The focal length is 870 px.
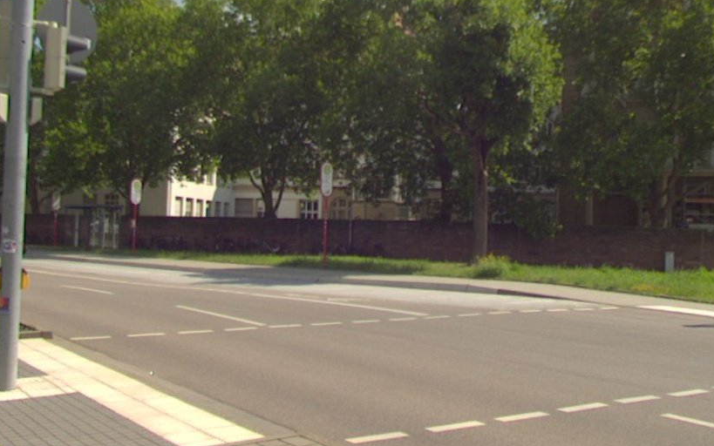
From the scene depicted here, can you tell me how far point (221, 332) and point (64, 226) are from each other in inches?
2053

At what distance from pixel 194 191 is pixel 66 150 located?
91.0 feet

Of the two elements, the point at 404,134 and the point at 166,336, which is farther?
the point at 404,134

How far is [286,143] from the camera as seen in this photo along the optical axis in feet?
155

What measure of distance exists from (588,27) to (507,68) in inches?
881

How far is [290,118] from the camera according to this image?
46.5 m

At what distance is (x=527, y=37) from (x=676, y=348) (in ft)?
69.0

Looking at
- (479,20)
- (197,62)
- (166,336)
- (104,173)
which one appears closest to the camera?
(166,336)

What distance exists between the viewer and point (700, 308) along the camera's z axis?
1751 centimetres

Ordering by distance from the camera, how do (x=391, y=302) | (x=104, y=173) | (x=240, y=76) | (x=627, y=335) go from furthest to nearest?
(x=104, y=173), (x=240, y=76), (x=391, y=302), (x=627, y=335)

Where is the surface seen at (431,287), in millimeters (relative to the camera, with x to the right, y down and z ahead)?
(1809, 1514, 21348)

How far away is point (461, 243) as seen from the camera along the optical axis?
158 ft

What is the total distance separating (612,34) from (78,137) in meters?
30.2

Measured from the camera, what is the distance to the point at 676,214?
57.2 meters

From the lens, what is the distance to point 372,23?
55078 millimetres

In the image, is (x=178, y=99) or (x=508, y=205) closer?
(x=508, y=205)

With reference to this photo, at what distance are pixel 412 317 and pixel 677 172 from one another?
1458 inches

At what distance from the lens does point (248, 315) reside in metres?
14.3

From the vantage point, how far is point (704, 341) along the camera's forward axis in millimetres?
11920

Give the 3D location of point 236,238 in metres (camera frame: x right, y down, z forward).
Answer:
(-7.46, 0.89, 53.47)

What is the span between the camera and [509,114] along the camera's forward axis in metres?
28.6

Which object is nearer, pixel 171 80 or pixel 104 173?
pixel 171 80

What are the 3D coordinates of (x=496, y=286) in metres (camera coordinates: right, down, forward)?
(3.44, 1.50, 21.66)
